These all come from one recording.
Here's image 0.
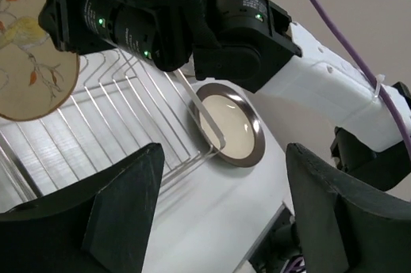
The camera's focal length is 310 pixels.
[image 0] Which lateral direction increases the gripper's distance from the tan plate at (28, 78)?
right
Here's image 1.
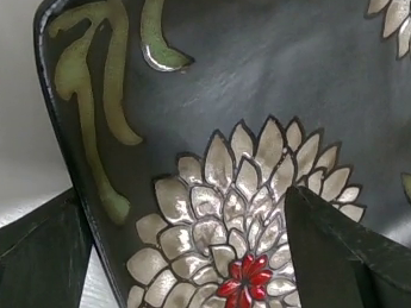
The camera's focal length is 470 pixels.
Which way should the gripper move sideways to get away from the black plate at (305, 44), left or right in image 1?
left
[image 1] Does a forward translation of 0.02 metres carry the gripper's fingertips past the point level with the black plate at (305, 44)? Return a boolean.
false
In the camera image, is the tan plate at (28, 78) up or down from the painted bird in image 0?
down
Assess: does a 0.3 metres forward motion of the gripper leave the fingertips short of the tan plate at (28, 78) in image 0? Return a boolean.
false
